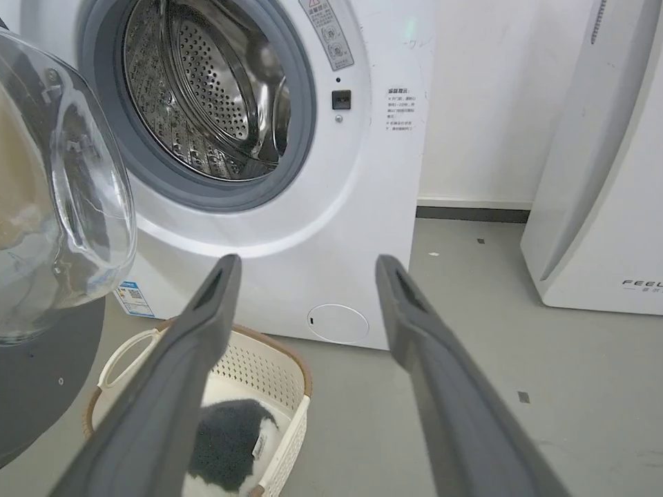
**What depth would a depth sensor at the camera report for the machine near (302, 206) in millimeters? A rough figure will do. Leave out the unit.**
500

**What's the range from the camera to the white appliance near (641, 172) in millimeters? A rough figure will do. Leave out the unit.**
525

**Please report the distance between the lens and the point at (197, 180). [millimeters] A rough figure will do. Leave out the unit.**
567

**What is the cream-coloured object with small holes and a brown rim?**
It is a basket with a handle.

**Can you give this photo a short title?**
Open washer and laundry basket

**So how far is the white appliance near (641, 172) from the machine near (302, 206) in millimeters? A rough figure will do. Leave out the unit.**
504

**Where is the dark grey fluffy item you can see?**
In the basket on the floor

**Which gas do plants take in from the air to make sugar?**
Carbon dioxide

